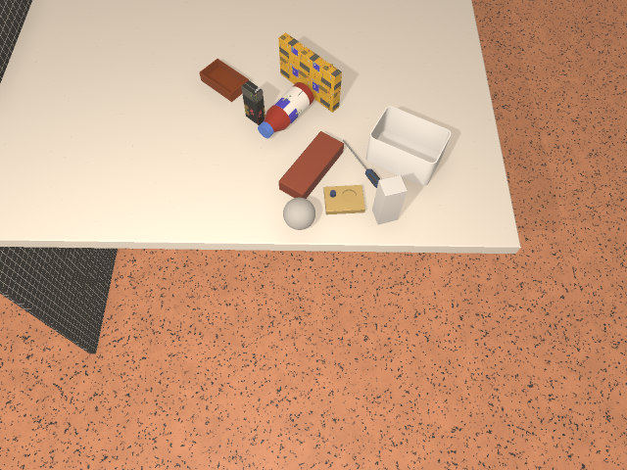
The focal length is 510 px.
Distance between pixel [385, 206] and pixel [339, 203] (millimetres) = 97
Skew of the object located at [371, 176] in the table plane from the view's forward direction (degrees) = 33
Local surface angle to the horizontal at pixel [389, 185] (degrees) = 0
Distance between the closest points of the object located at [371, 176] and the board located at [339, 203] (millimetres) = 20
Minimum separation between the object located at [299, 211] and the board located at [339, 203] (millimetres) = 24
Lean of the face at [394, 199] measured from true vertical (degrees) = 1
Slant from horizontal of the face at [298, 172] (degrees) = 0
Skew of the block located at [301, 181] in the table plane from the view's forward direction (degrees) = 32
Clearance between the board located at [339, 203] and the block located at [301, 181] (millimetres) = 16
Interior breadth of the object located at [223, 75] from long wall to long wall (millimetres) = 49
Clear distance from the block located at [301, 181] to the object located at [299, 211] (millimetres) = 10
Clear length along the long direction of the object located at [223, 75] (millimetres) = 86
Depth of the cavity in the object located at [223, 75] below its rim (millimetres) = 21
